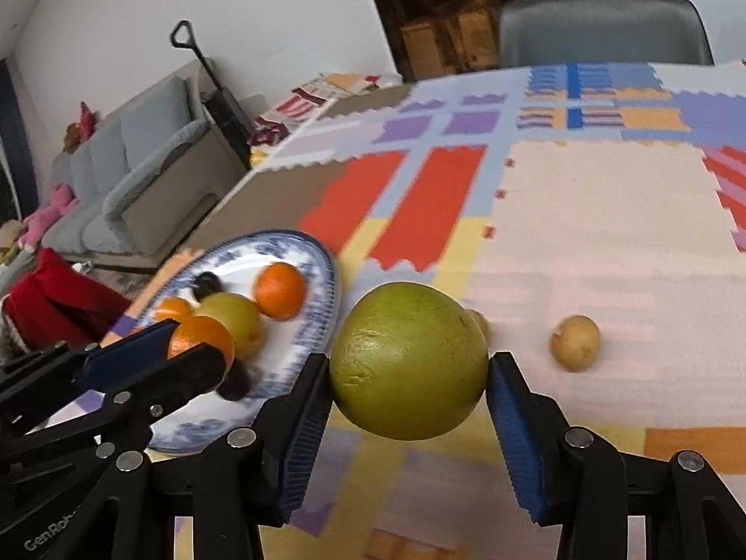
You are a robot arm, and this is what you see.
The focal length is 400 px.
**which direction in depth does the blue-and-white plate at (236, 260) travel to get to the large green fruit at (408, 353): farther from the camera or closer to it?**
closer

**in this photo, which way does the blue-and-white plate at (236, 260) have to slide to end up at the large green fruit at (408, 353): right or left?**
right

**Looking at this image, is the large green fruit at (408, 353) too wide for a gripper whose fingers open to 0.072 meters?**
nope

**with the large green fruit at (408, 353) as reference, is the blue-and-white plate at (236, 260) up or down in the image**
up

